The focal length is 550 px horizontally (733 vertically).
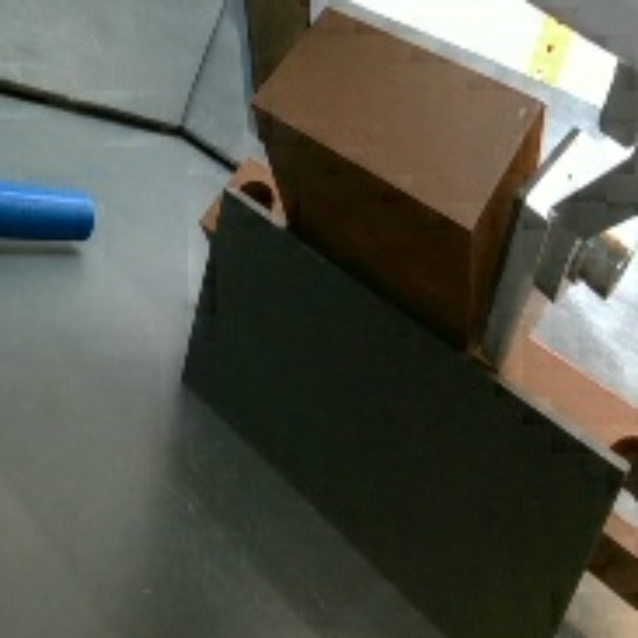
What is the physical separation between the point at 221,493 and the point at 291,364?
3.2 centimetres

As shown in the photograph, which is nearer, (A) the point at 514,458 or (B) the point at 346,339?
(A) the point at 514,458

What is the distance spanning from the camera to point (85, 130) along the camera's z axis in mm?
385

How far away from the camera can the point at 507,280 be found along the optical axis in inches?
4.90

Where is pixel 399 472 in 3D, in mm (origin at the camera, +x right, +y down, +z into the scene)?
(20, 29, 136)

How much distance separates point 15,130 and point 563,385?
30.8 cm

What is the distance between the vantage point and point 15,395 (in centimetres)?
14.0

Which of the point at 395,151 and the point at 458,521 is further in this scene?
the point at 395,151

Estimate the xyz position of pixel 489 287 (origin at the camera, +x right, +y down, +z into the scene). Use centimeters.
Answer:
(4.1, -0.6, 12.8)

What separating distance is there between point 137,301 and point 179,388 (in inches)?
1.92

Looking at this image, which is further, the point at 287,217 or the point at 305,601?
the point at 287,217

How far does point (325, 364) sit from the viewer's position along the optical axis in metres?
0.146

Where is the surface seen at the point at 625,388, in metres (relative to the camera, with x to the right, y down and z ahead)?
(0.186, 0.032, 0.320)

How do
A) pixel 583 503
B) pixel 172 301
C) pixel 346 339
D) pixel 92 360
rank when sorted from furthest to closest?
pixel 172 301
pixel 92 360
pixel 346 339
pixel 583 503

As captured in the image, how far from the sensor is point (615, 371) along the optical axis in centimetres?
32.6

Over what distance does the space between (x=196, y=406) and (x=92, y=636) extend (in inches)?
2.93

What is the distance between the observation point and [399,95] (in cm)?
16.3

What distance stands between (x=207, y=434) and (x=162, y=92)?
38.2 cm

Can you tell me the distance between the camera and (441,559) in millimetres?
131

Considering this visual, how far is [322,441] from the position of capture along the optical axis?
5.84 inches

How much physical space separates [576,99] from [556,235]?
0.362m

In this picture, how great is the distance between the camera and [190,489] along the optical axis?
13.7cm

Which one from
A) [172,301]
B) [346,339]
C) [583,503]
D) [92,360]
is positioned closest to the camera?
[583,503]
